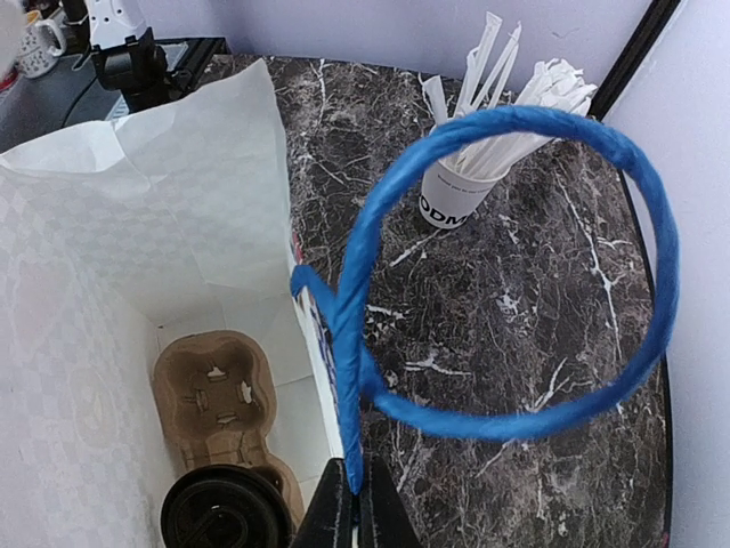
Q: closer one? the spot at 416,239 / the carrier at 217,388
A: The carrier at 217,388.
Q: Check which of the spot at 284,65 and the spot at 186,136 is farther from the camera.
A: The spot at 284,65.
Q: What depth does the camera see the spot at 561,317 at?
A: 16.4 inches.
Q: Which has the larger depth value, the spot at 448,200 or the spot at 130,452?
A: The spot at 448,200.
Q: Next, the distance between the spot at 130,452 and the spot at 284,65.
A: 22.7 inches.
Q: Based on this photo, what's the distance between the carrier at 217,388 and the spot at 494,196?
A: 15.8 inches.
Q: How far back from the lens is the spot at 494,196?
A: 19.0 inches.
